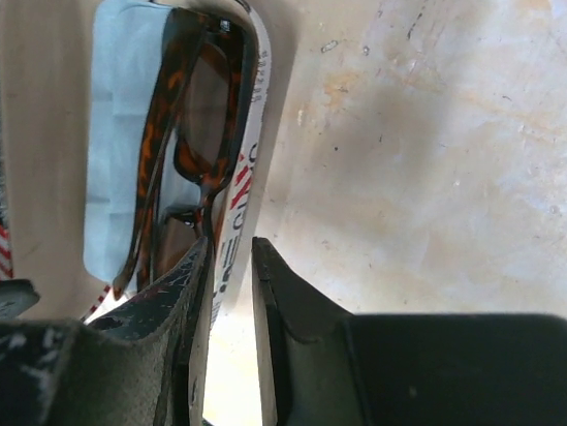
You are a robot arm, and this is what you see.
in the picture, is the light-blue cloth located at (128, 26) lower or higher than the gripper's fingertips Higher.
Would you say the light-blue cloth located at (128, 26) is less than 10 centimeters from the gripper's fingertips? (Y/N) Y.
